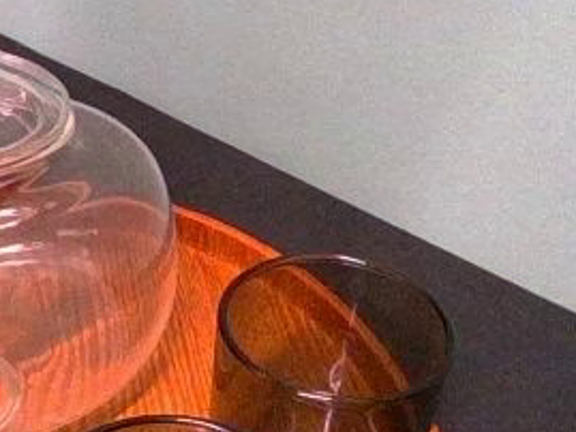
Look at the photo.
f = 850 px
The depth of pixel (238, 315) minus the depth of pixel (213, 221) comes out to -109mm.
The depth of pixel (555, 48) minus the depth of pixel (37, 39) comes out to -219mm.
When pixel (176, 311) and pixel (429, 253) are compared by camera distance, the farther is pixel (429, 253).
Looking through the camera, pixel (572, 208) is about 365mm away.
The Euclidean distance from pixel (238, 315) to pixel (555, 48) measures 176mm.
